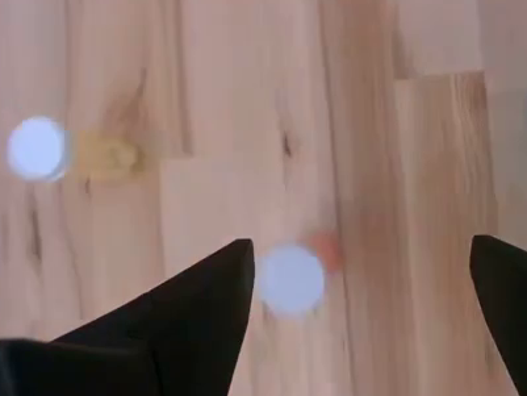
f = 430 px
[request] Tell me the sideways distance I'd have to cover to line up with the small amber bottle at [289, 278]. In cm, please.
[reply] 2.2 cm to the left.
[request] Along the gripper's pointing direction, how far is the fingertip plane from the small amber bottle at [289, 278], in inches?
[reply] Looks like 1.7 in.
